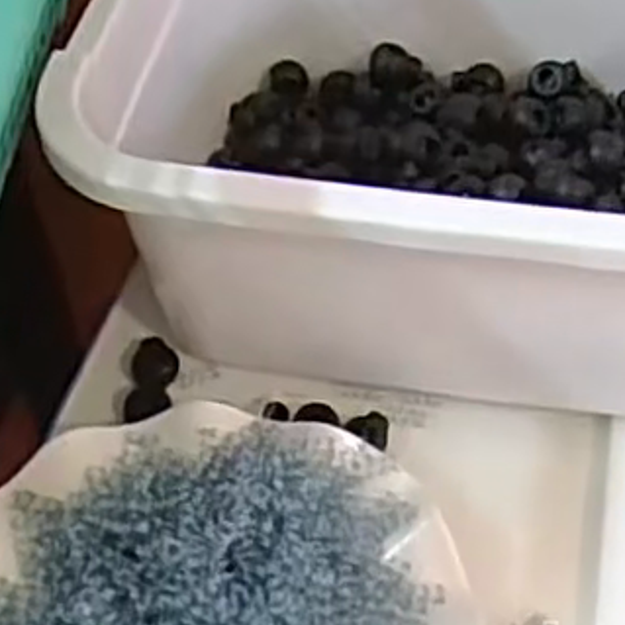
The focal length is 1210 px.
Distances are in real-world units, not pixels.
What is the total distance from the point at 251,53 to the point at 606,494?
0.813 feet

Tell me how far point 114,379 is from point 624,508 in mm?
203

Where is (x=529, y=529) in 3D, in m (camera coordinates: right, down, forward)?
(0.079, 0.079, 0.433)

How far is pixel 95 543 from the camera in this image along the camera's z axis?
0.40m

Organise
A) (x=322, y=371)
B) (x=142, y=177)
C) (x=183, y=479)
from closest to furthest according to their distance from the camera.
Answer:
(x=142, y=177), (x=183, y=479), (x=322, y=371)

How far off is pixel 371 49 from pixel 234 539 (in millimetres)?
239

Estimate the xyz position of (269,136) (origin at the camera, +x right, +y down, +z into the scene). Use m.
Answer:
(-0.018, -0.074, 0.520)

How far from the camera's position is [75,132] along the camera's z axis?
390 mm

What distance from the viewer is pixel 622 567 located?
1.364ft

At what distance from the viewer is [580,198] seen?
0.44 m

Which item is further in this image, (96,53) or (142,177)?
(96,53)

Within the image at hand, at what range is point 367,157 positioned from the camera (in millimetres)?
500

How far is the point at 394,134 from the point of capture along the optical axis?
0.50 metres

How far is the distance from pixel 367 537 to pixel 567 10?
0.787 ft

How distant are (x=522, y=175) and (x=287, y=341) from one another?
0.11 metres

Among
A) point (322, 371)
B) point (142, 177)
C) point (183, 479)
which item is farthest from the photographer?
point (322, 371)

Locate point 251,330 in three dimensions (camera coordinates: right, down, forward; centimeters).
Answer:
(-2.3, 0.7, 46.8)

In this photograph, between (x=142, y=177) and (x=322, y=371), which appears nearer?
(x=142, y=177)

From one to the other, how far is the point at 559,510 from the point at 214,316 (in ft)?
0.49

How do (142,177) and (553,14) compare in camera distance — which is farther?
(553,14)

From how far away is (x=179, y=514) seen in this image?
400 mm

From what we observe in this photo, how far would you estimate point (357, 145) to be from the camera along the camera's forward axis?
1.652 ft

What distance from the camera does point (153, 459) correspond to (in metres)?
0.43
